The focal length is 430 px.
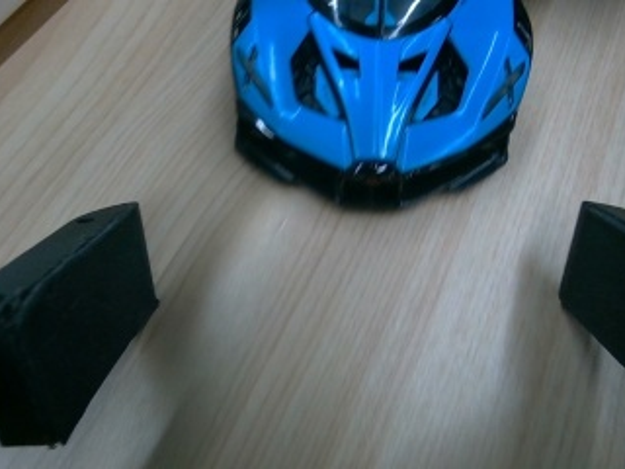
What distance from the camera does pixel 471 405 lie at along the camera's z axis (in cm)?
8.9

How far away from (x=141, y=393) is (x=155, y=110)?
0.07 meters

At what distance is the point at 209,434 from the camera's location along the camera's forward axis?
89 mm

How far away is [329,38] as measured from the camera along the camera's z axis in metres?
0.10

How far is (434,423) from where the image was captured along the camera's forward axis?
3.46 inches

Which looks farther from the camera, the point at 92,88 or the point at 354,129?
the point at 92,88

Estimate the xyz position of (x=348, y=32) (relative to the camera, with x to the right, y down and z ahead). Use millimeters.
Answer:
(8, -45, 95)

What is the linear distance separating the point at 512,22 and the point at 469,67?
0.01 metres

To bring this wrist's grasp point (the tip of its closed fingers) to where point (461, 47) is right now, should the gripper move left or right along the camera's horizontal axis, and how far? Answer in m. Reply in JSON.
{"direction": "right", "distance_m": 0.024}

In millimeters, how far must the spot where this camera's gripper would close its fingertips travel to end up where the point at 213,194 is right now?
34

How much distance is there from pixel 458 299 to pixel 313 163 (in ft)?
0.15

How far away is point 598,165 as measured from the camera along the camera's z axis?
0.11m

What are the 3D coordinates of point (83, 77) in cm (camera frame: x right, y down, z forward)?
(-6.4, -4.4, 12.1)

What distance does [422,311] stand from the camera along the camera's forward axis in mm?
96

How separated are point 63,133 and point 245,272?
0.208 feet

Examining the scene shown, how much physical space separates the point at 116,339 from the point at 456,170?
0.08m

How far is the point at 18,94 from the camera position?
0.12 m

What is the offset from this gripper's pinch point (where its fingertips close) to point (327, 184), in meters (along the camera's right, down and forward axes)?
(-0.006, -0.007, -0.009)

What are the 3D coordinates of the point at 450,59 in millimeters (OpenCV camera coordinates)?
(31, -39, 93)

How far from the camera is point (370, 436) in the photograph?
88 millimetres

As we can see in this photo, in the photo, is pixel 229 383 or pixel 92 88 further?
pixel 92 88

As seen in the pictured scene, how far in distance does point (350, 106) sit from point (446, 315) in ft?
0.17

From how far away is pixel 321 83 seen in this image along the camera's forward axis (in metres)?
0.10

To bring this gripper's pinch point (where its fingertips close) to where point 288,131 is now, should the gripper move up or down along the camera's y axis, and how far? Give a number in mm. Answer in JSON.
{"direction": "up", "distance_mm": 18}
